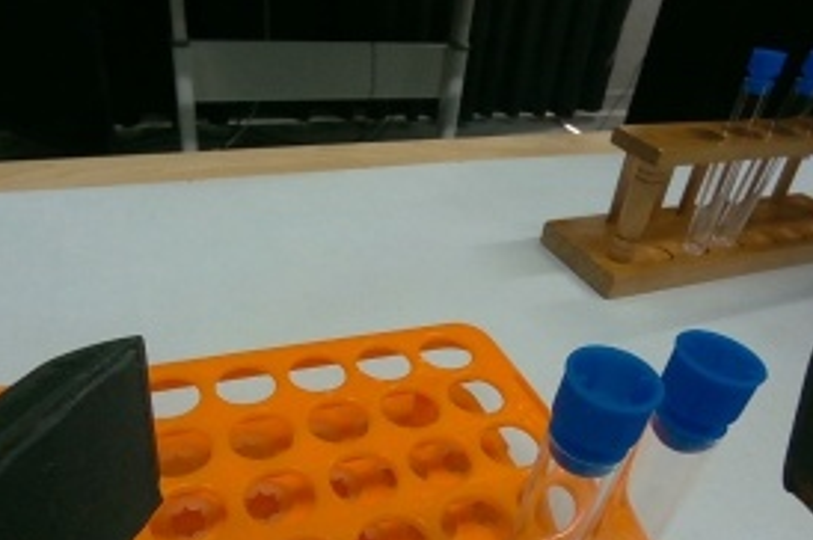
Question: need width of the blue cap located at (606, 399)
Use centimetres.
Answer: 1.4

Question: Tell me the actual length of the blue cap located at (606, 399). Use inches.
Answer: 0.9

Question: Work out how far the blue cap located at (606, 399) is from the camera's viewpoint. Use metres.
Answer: 0.109

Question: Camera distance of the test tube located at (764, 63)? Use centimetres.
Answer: 33.3

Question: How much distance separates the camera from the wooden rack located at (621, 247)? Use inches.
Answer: 14.0

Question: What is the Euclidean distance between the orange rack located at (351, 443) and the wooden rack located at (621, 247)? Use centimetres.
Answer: 23.3

